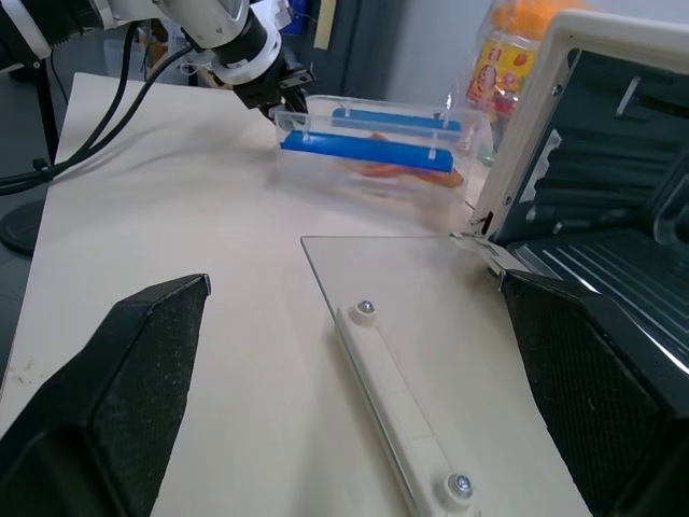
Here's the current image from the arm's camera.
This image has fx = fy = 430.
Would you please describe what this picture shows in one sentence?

Two dark gripper fingers frame a white table holding an appliance with its glass door open, with a clear plastic container, a bottle and part of a robot arm in the background.

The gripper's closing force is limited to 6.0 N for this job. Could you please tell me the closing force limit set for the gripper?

The gripper's closing force is limited to 6.0 N.

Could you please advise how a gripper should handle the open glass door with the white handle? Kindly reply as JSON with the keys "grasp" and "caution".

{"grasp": "Hold the white handle bar and move the door slowly along its hinge.", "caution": "Avoid pressing down on the open door or knocking the glass."}

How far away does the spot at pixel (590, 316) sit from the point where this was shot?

7.0 cm

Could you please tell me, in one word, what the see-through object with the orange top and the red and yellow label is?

Bottle

